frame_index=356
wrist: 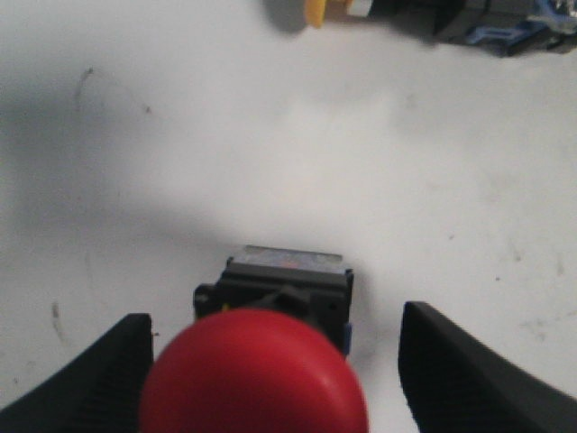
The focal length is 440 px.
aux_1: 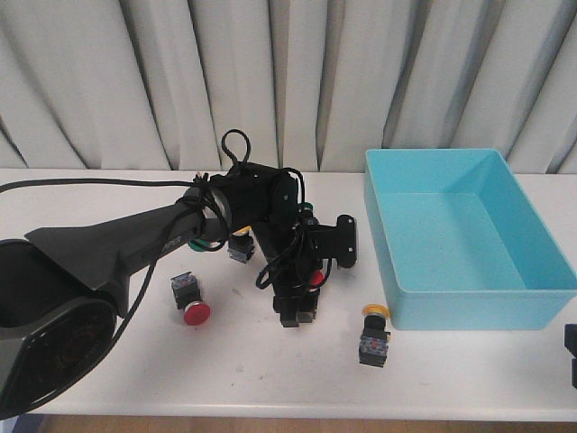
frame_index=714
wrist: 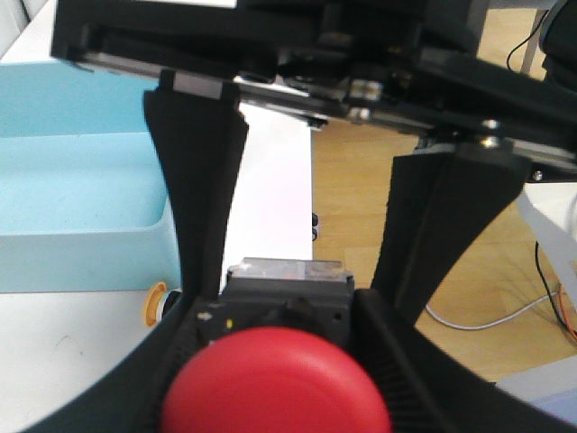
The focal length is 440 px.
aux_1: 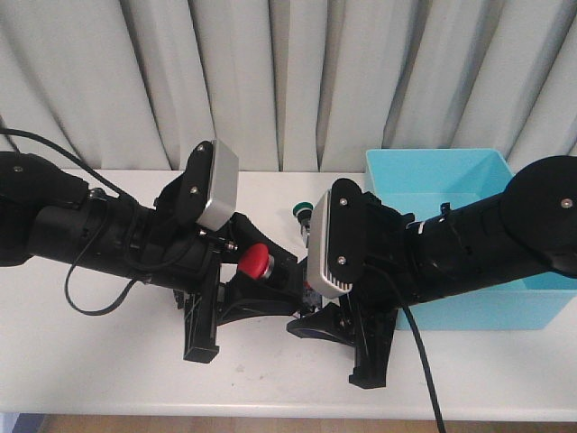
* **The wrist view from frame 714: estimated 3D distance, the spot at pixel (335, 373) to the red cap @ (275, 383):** 1.0cm
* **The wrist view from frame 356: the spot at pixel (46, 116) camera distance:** 16.3cm
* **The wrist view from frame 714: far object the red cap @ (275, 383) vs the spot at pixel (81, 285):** the spot at pixel (81, 285)
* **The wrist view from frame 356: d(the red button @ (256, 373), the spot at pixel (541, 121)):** 12.6cm
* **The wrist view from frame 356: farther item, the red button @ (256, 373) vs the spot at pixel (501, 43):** the spot at pixel (501, 43)
